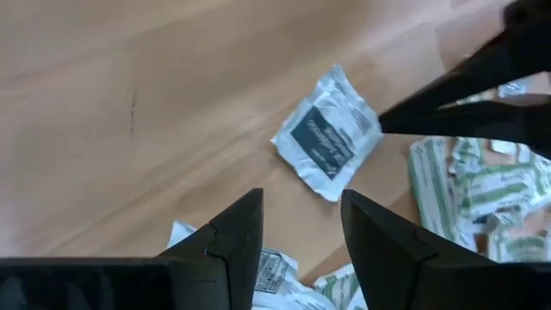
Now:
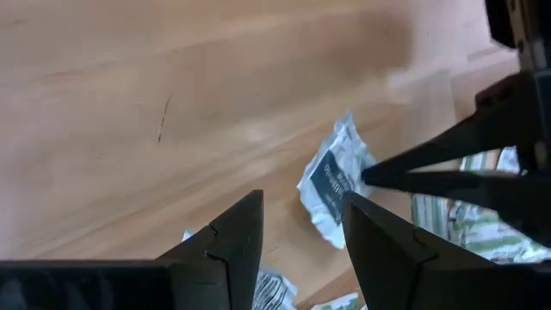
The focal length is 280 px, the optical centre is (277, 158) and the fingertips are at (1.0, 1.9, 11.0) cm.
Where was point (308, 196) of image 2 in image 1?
[289, 151]
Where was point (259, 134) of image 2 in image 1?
[236, 114]
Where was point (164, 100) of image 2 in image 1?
[130, 92]
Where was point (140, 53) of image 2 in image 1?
[95, 46]
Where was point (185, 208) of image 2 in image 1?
[172, 198]
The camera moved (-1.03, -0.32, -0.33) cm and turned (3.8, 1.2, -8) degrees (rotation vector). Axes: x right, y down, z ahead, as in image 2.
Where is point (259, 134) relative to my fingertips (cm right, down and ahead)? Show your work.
In image 1: (236, 114)
Lens distortion: small
Without the rotation = (236, 114) rotated by (-3.8, -1.2, 8) degrees = (236, 127)
Disparity in x = 236 - 259 = -23 px
Pixels from centre = 236 - 277 = -41 px
Depth = (focal length * move right - pixels from centre * move ahead) / disparity = (280 * (-1.03) - (-41) * (-0.33)) / (-23) = (-288.4 - 13.53) / (-23) = -301.93 / (-23) = 13.1 cm
Right of the camera = (x - centre x) * depth / focal length = (259 - 277) * 13.1 / 280 = -0.8 cm
Down from the camera = (y - centre y) * depth / focal length = (134 - 158) * 13.1 / 280 = -1.1 cm
From the fingertips = (right, down, depth) - fingertips = (-0.8, -1.1, 13.1) - (1.0, 1.9, 11.0) = (-1.8, -3.0, 2.1) cm
Would the fingertips close on that exact spot? no
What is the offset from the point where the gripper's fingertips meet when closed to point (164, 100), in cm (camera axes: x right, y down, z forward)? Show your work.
In image 1: (130, 92)
Lens distortion: small
Without the rotation = (130, 92) rotated by (-3.8, -1.2, 8) degrees = (134, 91)
Disparity in x = 134 - 164 = -30 px
Pixels from centre = 134 - 277 = -143 px
Depth = (focal length * move right - pixels from centre * move ahead) / disparity = (280 * (-1.03) - (-143) * (-0.33)) / (-30) = (-288.4 - 47.19) / (-30) = -335.59 / (-30) = 11.2 cm
Right of the camera = (x - centre x) * depth / focal length = (164 - 277) * 11.2 / 280 = -4.5 cm
Down from the camera = (y - centre y) * depth / focal length = (100 - 158) * 11.2 / 280 = -2.3 cm
From the fingertips = (right, down, depth) - fingertips = (-4.5, -2.3, 11.2) - (1.0, 1.9, 11.0) = (-5.5, -4.2, 0.2) cm
Would the fingertips close on that exact spot? no
